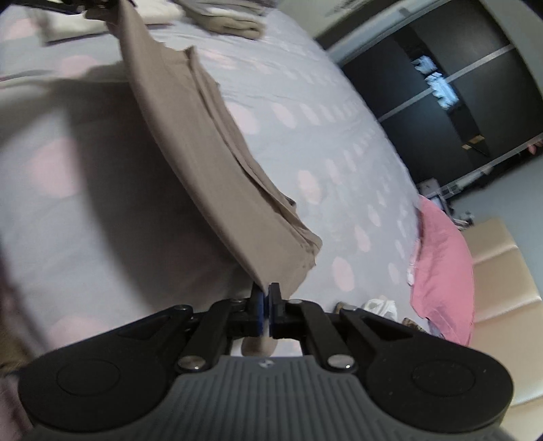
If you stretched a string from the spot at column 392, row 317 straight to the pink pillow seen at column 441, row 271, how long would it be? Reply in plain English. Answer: About 50.9 centimeters.
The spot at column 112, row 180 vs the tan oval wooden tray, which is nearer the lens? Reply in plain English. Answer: I don't see the tan oval wooden tray anywhere in the frame.
